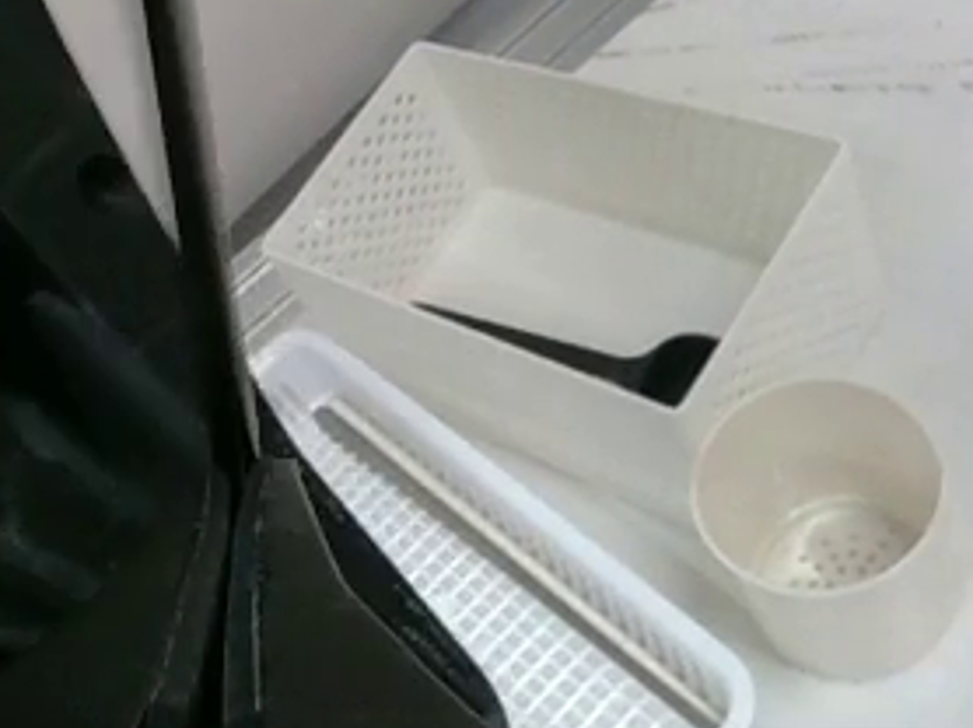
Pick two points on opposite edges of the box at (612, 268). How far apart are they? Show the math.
Real size ~ 22.0 cm
Opposite edges: (337, 147), (840, 369)
Size in the image = sqrt((840 - 337)**2 + (369 - 147)**2) = 550 px
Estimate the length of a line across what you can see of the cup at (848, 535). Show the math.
Real size ~ 9.7 cm
Opposite edges: (750, 396), (927, 648)
Size in the image = sqrt((927 - 750)**2 + (648 - 396)**2) = 308 px
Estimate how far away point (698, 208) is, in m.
0.56
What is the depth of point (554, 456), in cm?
55.3
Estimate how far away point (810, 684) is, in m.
0.47
